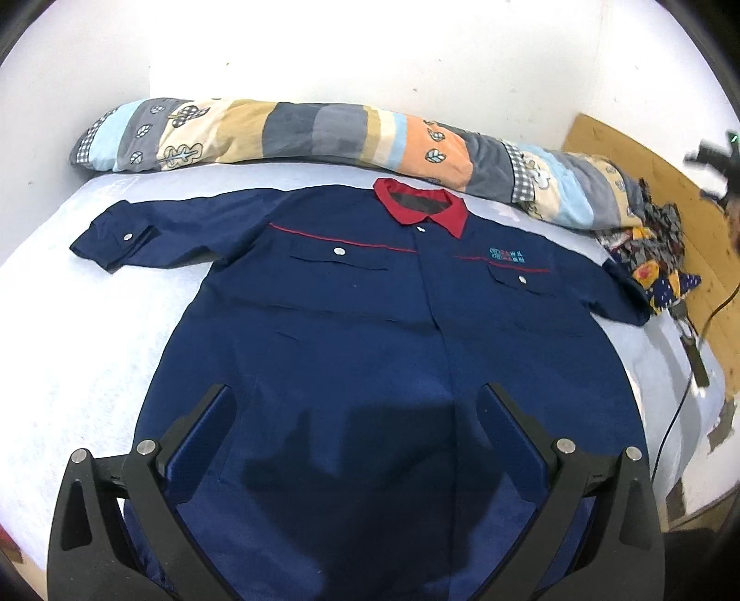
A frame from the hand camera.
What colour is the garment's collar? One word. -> Red
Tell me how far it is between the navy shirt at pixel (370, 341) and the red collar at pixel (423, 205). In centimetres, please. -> 32.7 cm
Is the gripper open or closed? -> It is open.
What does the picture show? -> A long-sleeved button-up garment is spread out on a bed in front of a rolled patterned bedcover, with gripper fingers at the bottom of the view.
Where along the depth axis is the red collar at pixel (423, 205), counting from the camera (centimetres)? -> 47.7 cm
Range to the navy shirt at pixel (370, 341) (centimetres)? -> 25.0 cm
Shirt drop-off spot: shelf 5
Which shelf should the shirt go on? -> The shirt should go on shelf 5.
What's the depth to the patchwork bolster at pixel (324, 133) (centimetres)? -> 51.4 cm
